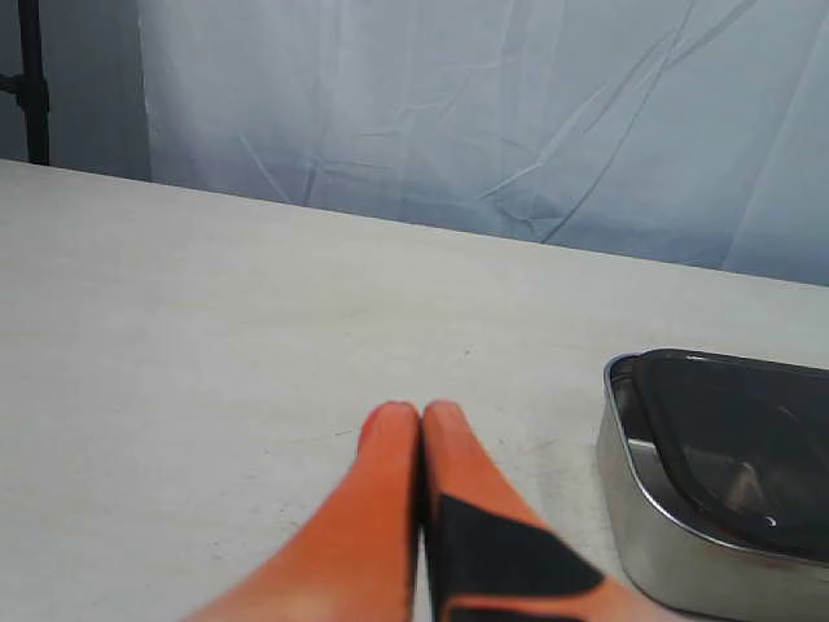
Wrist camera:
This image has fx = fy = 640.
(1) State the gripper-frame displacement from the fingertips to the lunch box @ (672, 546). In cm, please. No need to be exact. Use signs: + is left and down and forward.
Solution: [-12, +15, +14]
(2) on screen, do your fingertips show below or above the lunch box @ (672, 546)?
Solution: above
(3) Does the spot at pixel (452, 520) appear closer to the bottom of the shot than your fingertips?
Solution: yes
